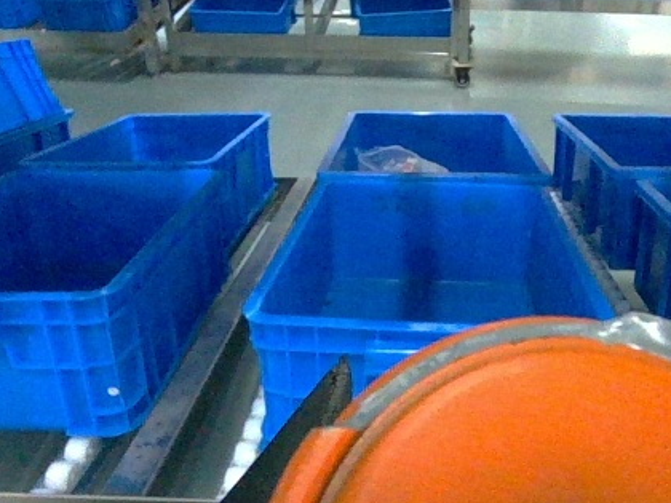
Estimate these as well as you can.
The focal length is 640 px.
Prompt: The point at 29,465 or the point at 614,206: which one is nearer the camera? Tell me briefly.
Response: the point at 29,465

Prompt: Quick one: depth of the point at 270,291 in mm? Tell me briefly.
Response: The depth is 614 mm.

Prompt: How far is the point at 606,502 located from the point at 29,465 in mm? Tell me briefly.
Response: About 711 mm apart.

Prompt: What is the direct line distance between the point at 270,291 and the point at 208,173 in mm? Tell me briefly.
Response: ~438 mm

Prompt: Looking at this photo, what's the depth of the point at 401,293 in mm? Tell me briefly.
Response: Roughly 931 mm from the viewpoint.

